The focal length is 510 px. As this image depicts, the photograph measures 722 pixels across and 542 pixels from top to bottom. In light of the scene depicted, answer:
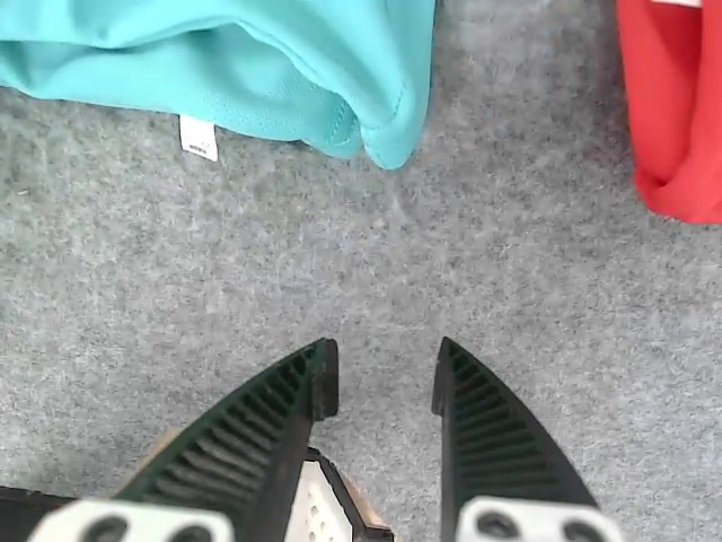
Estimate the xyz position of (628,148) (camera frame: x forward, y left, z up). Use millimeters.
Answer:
(198, -100, 48)

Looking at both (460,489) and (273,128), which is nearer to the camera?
(460,489)

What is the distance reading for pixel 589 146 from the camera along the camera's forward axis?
7.79 inches

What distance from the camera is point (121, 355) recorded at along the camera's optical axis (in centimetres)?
23.0

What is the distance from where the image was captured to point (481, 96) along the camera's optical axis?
7.48 inches

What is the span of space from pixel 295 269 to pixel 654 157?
0.14m

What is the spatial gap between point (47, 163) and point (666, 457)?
1.009ft

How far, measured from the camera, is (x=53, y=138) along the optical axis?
0.19 metres

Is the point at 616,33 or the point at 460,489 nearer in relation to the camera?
the point at 460,489

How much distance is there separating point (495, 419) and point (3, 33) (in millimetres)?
197

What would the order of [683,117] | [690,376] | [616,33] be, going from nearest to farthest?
[683,117] → [616,33] → [690,376]

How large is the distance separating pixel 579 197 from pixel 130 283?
7.46 inches

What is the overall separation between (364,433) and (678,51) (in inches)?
7.77

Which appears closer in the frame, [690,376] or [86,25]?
[86,25]

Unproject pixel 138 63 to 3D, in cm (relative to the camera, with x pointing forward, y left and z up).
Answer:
(17.5, 8.0, 7.1)

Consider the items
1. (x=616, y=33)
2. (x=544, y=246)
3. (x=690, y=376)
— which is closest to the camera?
(x=616, y=33)

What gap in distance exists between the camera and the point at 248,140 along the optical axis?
0.639 ft

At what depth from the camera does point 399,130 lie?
6.16 inches

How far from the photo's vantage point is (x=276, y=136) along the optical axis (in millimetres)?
173

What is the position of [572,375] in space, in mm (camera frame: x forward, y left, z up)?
(235, -93, -48)

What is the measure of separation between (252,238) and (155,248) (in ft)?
0.13

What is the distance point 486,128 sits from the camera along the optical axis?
0.19 meters

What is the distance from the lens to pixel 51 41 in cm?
17.1
